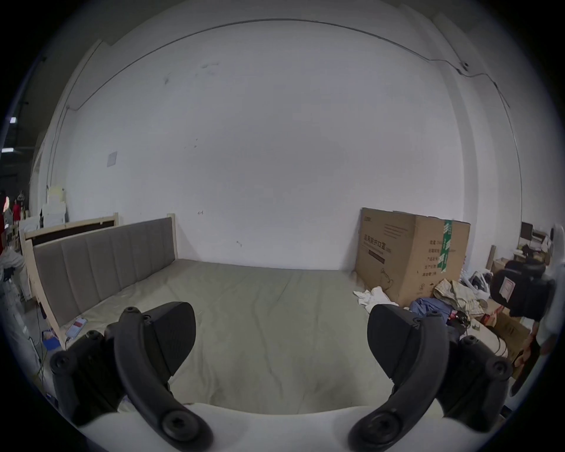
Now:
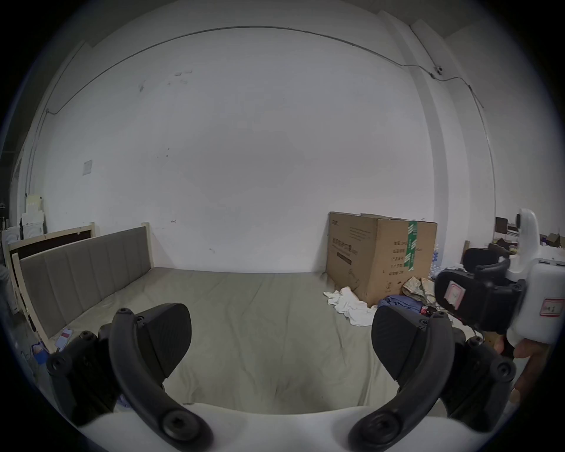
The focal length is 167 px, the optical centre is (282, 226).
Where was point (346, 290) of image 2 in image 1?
[377, 290]
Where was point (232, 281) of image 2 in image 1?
[259, 276]
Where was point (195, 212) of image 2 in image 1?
[223, 204]
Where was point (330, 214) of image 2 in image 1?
[362, 209]
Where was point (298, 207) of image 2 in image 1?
[329, 201]
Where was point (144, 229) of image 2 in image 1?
[169, 219]
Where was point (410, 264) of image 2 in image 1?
[443, 266]
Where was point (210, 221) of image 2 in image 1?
[238, 213]
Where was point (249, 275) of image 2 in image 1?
[276, 271]
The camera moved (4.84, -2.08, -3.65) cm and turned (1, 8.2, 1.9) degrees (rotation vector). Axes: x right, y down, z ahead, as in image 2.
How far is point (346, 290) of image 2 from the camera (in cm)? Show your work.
In image 1: (377, 290)
Lens distortion: too large to triangulate
Depth ≈ 86.0 cm
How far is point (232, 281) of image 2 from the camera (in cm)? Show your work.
In image 1: (259, 276)
Lens distortion: small
Without the rotation = (259, 276) rotated by (-1, -8.2, -1.9) degrees = (236, 282)
Shift in x = 236 − 232 = 4 px, too small to triangulate
Depth ≈ 107.3 cm
